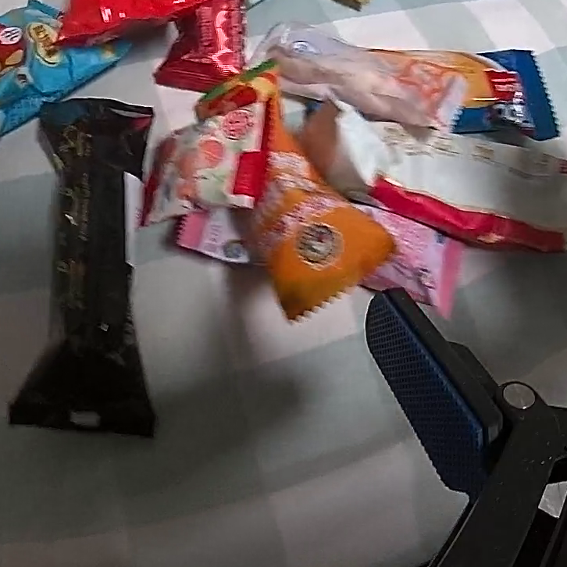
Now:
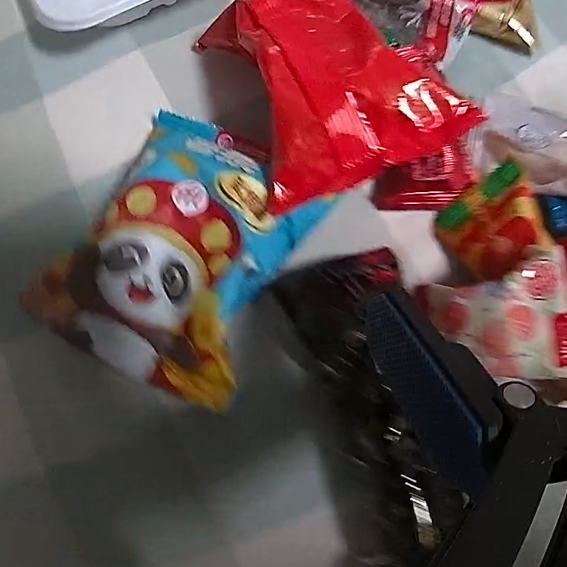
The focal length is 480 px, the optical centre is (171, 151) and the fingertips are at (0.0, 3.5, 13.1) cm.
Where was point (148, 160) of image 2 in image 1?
[1, 17]
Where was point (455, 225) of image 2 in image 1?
[210, 100]
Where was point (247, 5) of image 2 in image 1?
out of view
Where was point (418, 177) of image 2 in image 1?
[186, 58]
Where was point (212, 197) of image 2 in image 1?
[23, 36]
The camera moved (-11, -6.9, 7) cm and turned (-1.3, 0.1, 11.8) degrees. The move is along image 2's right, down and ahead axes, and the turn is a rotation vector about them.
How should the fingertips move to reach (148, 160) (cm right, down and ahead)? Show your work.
In image 1: (1, 17)
Lens distortion: too large to triangulate
Depth ≈ 20.0 cm
Right of the camera = (x - centre x) · depth / focal length = (148 - 171) · 20.0 / 480 = -1.0 cm
Down from the camera = (y - centre y) · depth / focal length = (160 - 151) · 20.0 / 480 = 0.4 cm
Offset = (right, down, depth) - fingertips = (-1.0, 0.4, 20.0) - (0.0, 3.5, 13.1) = (-1.0, -3.1, 6.9) cm
If I closed now, would that point be between the fingertips? no
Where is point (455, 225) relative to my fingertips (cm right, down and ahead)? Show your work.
In image 1: (210, 100)
Lens distortion: too large to triangulate
Depth ≈ 18.4 cm
Right of the camera ≈ 12.6 cm
Down from the camera ≈ 3.3 cm
Offset = (right, down, depth) - fingertips = (12.6, 3.3, 18.4) - (0.0, 3.5, 13.1) = (12.6, -0.2, 5.3) cm
If I closed now, would that point be between the fingertips? no
